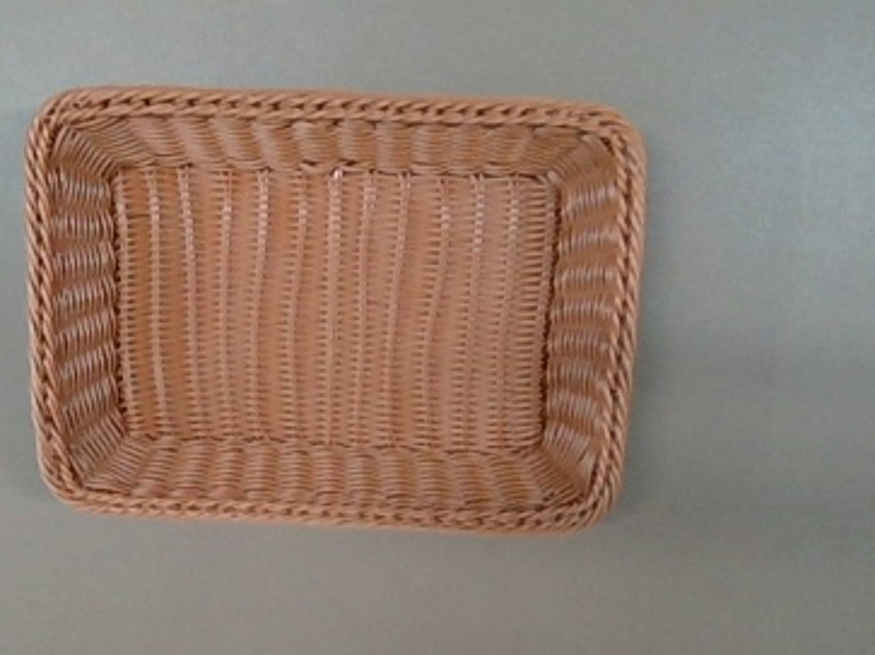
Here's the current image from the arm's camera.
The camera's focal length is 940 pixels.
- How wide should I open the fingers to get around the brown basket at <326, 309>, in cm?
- 24.1 centimetres, roughly.
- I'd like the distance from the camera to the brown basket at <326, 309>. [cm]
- 58.6 centimetres or so.
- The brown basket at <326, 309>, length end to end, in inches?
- About 13.5 inches.
